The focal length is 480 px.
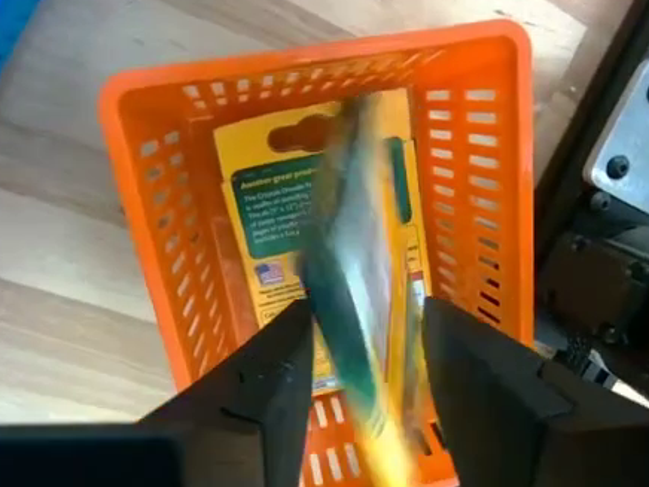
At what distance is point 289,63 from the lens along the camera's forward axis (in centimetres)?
12.0

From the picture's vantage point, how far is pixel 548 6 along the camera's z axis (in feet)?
0.61

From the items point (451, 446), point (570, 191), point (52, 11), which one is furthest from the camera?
point (570, 191)

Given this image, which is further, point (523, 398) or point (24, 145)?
point (24, 145)

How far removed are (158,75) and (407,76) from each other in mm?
78

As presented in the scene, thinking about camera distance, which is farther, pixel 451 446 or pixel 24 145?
pixel 24 145

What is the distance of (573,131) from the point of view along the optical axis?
20.0cm

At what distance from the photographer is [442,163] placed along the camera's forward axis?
0.17m

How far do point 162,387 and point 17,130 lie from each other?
113 millimetres

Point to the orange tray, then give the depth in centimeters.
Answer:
(158,277), 13.2 centimeters

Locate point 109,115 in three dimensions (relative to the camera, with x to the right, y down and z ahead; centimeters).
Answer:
(-5.2, -3.1, 11.8)

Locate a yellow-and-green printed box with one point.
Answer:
(363,292)

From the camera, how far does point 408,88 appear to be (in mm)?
173

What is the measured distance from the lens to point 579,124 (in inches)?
7.78

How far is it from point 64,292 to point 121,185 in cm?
8.4

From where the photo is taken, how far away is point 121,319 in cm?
19.3

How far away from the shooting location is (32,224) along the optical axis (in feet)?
0.58

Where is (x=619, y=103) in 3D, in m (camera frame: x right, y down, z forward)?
(0.109, -0.052, 0.176)

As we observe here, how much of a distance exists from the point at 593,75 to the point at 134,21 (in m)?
0.18
